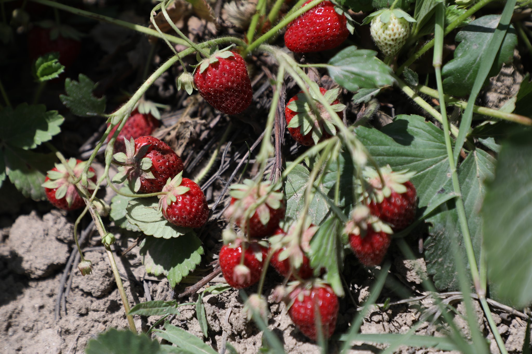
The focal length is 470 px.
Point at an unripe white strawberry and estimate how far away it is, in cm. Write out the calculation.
Pixel: (390, 29)
Edge pixels: (388, 9), (391, 55)
Size in pixels = √((391 - 388)² + (55 - 9)²) = 46 px
True size ≈ 2.3 cm
Depth = focal length · true size / size in pixels = 470 · 2.3 / 46 = 23.5 cm
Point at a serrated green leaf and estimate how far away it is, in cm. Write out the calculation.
Pixel: (451, 222)
Edge pixels: (436, 286), (483, 151)
Size in pixels = √((483 - 436)² + (286 - 151)²) = 143 px
True size ≈ 6.9 cm
Depth = focal length · true size / size in pixels = 470 · 6.9 / 143 = 22.7 cm
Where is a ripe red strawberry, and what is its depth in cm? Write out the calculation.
Pixel: (147, 164)
Edge pixels: (118, 167), (182, 163)
Size in pixels = √((182 - 118)² + (167 - 163)²) = 64 px
True size ≈ 3.4 cm
Depth = focal length · true size / size in pixels = 470 · 3.4 / 64 = 25.0 cm
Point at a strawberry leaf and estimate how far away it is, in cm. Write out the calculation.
Pixel: (474, 54)
Edge pixels: (446, 92), (500, 16)
Size in pixels = √((500 - 446)² + (92 - 16)²) = 93 px
True size ≈ 4.7 cm
Depth = focal length · true size / size in pixels = 470 · 4.7 / 93 = 23.8 cm
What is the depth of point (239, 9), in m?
0.286
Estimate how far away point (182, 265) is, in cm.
25.2
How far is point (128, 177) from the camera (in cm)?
25.2
